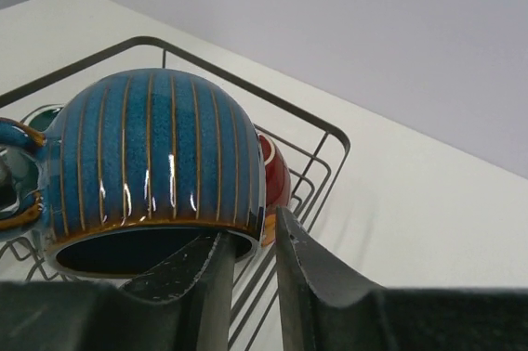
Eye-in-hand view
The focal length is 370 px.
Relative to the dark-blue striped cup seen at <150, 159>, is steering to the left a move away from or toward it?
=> Toward
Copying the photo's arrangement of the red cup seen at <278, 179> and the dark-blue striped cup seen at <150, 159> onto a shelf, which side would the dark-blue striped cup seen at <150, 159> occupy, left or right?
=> Left
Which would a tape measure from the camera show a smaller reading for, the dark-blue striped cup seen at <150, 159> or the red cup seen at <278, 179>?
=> The dark-blue striped cup
